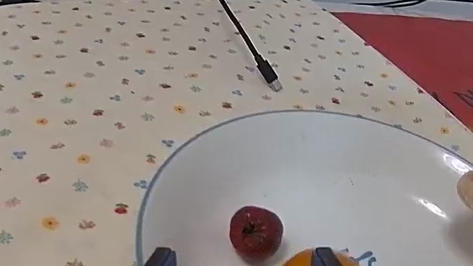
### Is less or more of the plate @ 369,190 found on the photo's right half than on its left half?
more

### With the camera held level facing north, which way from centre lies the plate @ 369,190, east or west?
east

